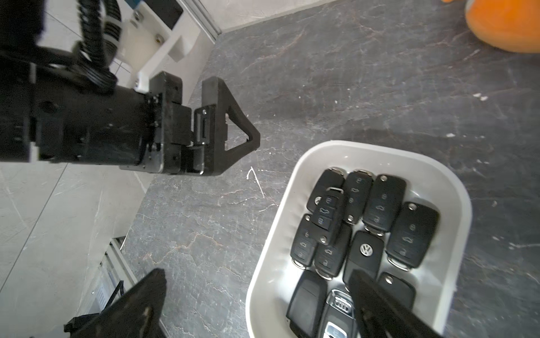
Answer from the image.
Prompt: I'd like the distance from the camera to the Audi key @ <357, 187>.
1) 24.7 centimetres
2) 14.9 centimetres
3) 8.9 centimetres
Response: 1) 24.7 centimetres

Prompt: Depth of the white storage box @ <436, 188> from the viewer?
1) 37.3 centimetres
2) 18.9 centimetres
Response: 2) 18.9 centimetres

Prompt: hmm, the Audi key @ <357, 187>... left of my hand or right?
1) right
2) left
Response: 1) right

Prompt: Determine the left-right offset of the white storage box from the fingertips.
1) right by 17.6 centimetres
2) left by 17.6 centimetres
Response: 1) right by 17.6 centimetres

